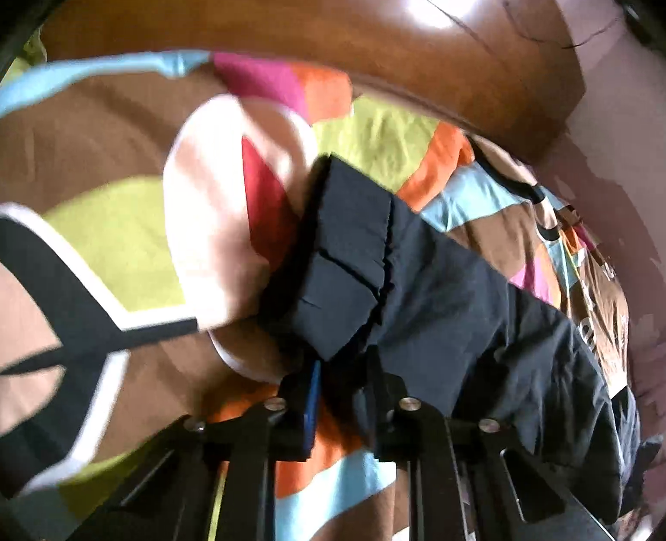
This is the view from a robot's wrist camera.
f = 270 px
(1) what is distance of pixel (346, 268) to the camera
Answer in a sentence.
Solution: Pixel (346, 268) is at a depth of 0.119 metres.
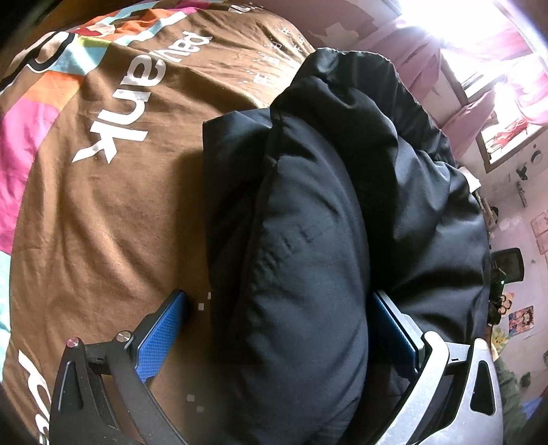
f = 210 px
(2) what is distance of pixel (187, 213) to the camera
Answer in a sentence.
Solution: Pixel (187, 213) is at a depth of 0.131 metres.
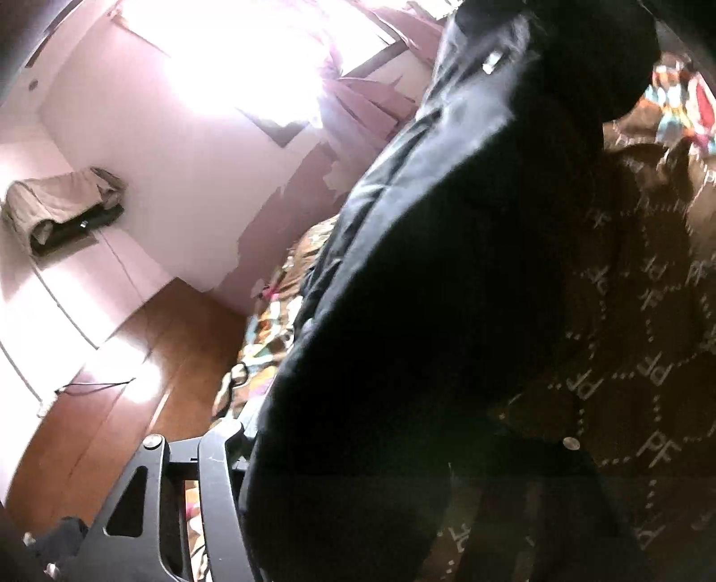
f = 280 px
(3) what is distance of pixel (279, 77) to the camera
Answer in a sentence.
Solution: Pixel (279, 77) is at a depth of 0.856 metres.
